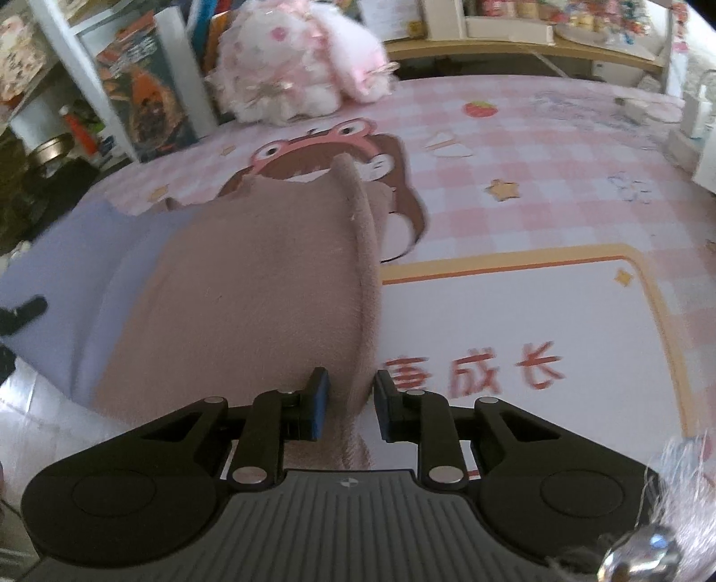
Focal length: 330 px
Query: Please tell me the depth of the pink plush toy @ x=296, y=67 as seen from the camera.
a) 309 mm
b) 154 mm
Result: a)
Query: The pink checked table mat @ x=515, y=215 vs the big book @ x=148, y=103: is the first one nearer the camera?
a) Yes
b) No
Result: a)
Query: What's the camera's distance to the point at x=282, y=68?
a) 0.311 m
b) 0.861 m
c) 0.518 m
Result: a)
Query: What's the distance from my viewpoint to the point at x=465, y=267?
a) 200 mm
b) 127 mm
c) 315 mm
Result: a)
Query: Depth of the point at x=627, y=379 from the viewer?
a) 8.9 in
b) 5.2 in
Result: b)
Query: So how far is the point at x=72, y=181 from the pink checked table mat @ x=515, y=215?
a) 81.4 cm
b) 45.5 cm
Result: a)
